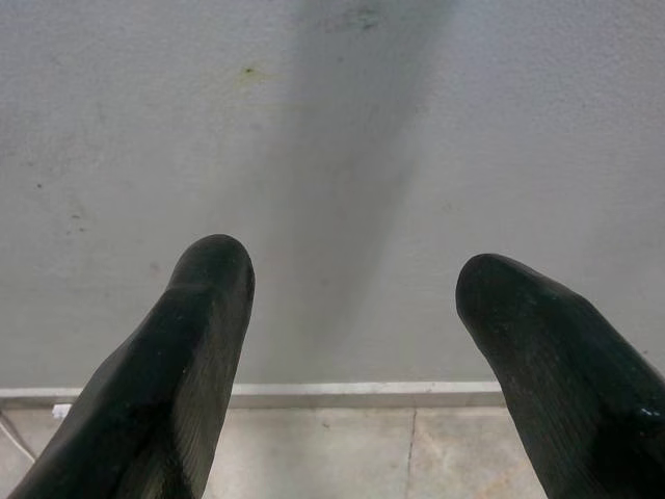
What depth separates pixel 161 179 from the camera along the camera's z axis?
0.344 metres

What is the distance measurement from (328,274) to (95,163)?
23.3cm

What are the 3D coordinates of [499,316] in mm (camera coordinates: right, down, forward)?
(35, 14, 86)

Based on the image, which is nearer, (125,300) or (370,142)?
(370,142)

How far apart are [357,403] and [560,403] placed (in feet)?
2.331

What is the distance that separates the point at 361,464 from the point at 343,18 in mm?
676

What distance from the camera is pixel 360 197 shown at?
1.163 feet

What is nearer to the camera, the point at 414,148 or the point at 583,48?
the point at 583,48

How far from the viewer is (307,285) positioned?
1.488ft

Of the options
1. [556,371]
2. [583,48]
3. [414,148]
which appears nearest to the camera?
[556,371]

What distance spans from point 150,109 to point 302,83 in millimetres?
111

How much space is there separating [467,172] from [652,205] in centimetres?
17.3

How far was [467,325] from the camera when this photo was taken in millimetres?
103

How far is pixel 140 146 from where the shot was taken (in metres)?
0.320

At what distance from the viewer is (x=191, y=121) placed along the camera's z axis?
0.992 ft

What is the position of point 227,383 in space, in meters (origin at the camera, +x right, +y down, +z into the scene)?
(-0.021, 0.027, 0.085)

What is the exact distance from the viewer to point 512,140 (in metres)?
0.312

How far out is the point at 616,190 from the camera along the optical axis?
34.5cm

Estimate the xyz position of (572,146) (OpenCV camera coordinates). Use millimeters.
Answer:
(185, -79, 314)

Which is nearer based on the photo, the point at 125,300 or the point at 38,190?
the point at 38,190

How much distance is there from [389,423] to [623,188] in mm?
547

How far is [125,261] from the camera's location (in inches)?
16.87

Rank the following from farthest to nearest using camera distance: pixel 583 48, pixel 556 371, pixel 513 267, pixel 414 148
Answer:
pixel 414 148 → pixel 583 48 → pixel 513 267 → pixel 556 371
